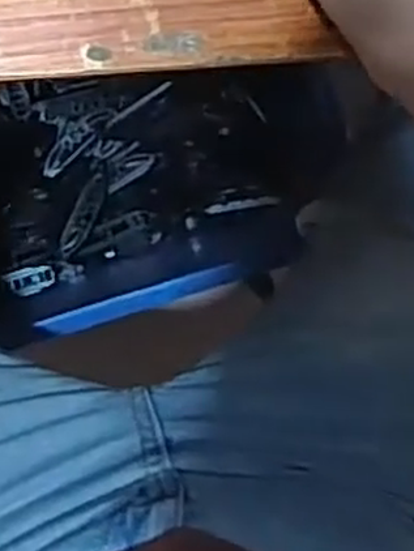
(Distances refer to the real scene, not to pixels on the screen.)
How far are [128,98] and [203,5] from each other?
39.8 centimetres

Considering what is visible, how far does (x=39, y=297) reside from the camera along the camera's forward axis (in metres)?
0.707

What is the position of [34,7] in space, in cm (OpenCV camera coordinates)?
(-6.1, -9.5, 30.7)

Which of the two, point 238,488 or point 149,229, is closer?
point 238,488

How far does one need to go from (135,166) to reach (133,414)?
0.290 m

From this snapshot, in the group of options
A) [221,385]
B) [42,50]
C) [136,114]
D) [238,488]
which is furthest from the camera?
[136,114]

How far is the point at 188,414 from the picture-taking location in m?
0.490

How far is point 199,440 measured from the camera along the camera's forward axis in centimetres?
47.4

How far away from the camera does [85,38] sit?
0.313 m

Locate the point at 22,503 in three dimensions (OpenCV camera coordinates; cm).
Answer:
(-9.1, 11.1, 44.9)

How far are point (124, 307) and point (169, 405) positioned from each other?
0.149 metres

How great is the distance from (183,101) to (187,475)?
363mm

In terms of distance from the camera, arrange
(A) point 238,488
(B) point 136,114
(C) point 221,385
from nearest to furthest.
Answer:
(A) point 238,488 < (C) point 221,385 < (B) point 136,114

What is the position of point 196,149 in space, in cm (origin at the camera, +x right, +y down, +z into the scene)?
(-0.9, -10.5, 74.3)

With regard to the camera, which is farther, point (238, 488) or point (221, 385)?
point (221, 385)

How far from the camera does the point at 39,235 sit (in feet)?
2.332

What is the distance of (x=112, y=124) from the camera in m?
0.714

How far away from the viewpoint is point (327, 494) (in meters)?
0.456

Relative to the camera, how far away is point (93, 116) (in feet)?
2.328

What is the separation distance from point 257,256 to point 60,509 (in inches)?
15.26

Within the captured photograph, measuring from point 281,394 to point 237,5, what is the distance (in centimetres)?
22.9

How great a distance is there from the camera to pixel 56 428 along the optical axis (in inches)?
19.09
